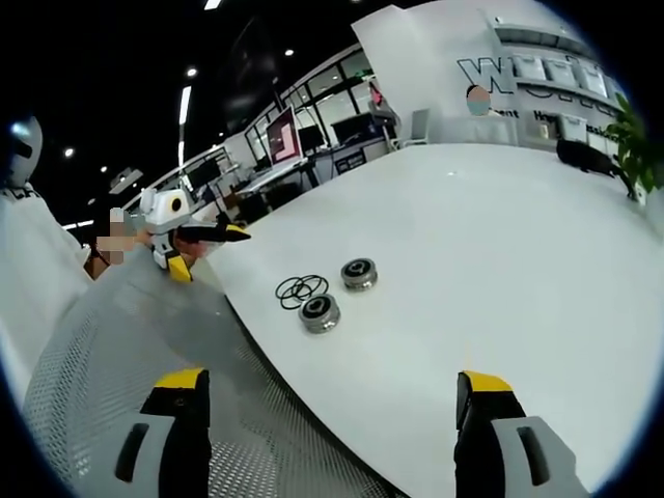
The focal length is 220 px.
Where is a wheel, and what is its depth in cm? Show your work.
Position in the image: (319, 313)
Opposite edges: (302, 323), (338, 305)
Span in pixels = √((338 - 302)² + (323 - 305)²) = 40 px
Actual span ≈ 3.9 cm
Distance = focal length × actual span / span in pixels = 220 × 3.9 / 40 = 21.4 cm
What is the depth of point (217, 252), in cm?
56.7
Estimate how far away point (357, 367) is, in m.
0.17
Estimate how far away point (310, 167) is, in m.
0.90
